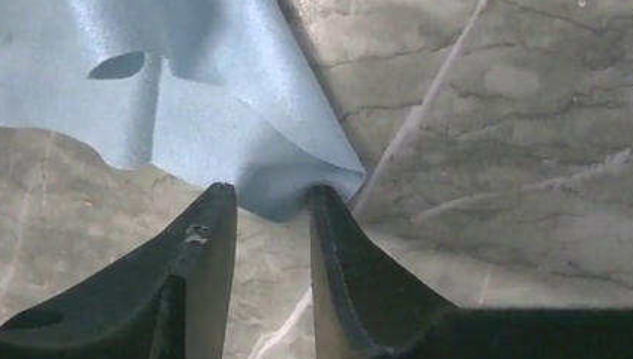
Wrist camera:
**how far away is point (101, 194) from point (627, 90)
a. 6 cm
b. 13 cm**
b

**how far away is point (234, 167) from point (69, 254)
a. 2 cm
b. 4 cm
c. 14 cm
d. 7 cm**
d

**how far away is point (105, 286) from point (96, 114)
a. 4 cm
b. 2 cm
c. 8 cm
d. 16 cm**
c

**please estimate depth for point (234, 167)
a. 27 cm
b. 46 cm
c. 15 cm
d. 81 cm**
c

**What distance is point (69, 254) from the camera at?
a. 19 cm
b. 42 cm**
a

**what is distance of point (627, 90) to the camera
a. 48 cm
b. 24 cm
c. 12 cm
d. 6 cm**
c

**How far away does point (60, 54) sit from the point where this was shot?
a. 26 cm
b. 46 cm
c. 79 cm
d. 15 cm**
d

